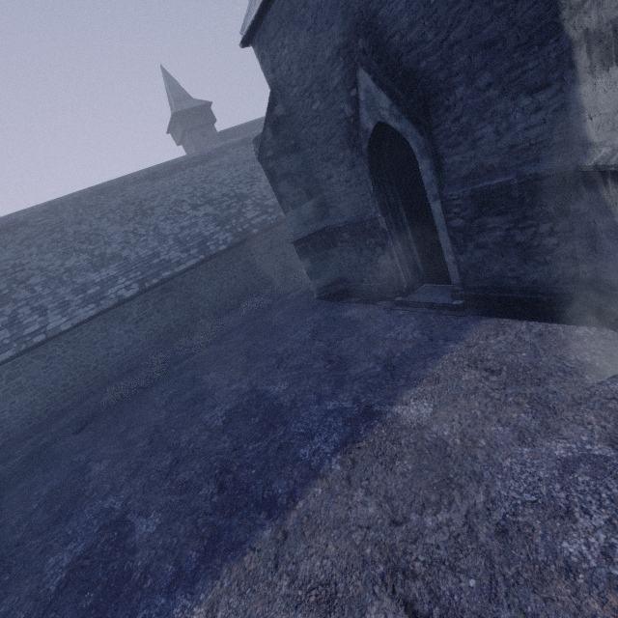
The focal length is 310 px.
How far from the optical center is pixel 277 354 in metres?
8.74

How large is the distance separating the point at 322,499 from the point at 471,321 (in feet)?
14.5

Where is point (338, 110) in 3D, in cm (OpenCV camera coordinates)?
(68, -456, 710)

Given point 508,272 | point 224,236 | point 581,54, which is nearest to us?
point 581,54

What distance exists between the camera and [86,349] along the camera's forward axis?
43.9 ft

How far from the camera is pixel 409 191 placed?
23.3 feet

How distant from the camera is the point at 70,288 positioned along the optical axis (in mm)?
13984

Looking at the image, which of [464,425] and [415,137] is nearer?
[464,425]

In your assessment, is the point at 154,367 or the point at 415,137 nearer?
the point at 415,137

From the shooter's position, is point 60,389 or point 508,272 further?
point 60,389

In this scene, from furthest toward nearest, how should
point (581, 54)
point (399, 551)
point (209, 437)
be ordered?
point (209, 437) → point (581, 54) → point (399, 551)

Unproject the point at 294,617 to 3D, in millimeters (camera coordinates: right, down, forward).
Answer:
(-148, 3060, 3064)

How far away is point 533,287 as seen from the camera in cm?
549

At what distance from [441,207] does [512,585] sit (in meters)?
5.63

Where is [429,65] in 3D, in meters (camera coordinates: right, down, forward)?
(2.02, -4.10, 5.19)

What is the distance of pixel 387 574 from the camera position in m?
3.05

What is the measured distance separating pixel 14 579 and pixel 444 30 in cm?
1136

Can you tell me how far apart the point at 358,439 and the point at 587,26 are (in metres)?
5.84

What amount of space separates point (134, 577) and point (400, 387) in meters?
4.75

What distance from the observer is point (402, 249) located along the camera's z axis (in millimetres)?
7773

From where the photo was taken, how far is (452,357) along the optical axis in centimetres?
549

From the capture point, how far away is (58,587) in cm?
466

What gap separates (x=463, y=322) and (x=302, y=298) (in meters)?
7.10
